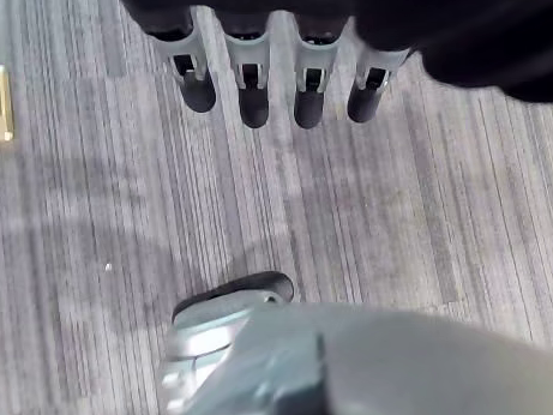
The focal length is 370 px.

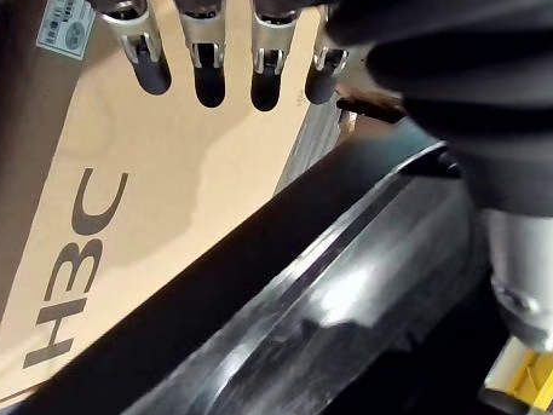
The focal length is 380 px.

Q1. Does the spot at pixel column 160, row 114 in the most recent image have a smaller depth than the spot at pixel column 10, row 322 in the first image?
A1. yes

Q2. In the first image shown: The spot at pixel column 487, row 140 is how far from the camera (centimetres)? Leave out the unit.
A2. 64.9

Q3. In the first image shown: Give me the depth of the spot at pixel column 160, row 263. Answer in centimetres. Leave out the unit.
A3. 56.7

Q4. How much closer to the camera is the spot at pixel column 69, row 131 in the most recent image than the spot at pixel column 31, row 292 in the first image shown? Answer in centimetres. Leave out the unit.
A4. 33.7

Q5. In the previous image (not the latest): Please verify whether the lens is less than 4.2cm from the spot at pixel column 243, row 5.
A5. no

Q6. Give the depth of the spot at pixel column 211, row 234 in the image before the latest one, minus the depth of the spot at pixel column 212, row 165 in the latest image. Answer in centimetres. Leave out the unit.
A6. 28.0

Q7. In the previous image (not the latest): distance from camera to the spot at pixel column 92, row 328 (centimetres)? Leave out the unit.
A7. 54.1

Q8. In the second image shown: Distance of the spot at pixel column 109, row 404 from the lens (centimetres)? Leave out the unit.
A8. 9.1

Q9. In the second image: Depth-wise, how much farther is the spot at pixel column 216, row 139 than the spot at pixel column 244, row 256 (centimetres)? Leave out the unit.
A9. 17.2

